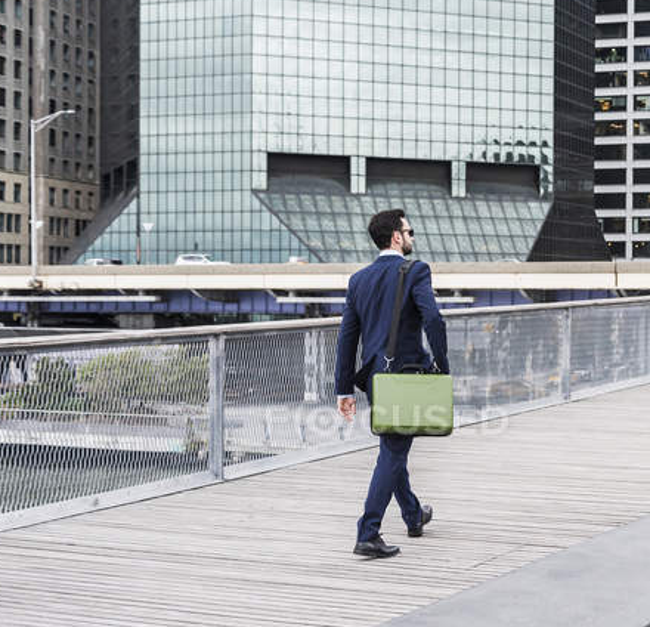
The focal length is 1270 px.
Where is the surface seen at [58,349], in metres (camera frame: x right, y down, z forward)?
(-1.67, 0.23, 8.05)

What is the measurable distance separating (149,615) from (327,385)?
5142mm

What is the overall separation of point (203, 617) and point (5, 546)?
6.94ft

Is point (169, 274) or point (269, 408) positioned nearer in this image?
point (269, 408)

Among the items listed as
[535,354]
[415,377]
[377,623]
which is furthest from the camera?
[535,354]

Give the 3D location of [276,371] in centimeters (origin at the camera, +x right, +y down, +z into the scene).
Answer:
(-38, 46, 1003)

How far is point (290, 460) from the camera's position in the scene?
10.1 m

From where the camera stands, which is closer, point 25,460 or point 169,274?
point 25,460

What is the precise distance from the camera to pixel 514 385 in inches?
535

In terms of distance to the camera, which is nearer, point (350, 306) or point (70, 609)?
point (70, 609)

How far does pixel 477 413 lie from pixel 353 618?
24.9 feet

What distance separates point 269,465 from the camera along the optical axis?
9859 millimetres

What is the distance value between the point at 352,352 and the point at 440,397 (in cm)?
66

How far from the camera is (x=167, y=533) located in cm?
747

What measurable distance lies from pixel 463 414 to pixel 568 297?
50401mm

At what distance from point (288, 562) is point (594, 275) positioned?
181 feet

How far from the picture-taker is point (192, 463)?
30.2 ft

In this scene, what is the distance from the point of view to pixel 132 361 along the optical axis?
8695 millimetres

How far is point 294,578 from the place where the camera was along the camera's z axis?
619 cm

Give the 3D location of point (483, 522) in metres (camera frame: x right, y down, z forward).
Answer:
(0.96, 1.27, 7.63)

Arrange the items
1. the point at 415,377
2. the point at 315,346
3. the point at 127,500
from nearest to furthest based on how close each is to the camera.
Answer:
the point at 415,377 < the point at 127,500 < the point at 315,346

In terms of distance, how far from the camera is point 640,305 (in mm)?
16601

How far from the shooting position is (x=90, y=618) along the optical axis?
18.1ft
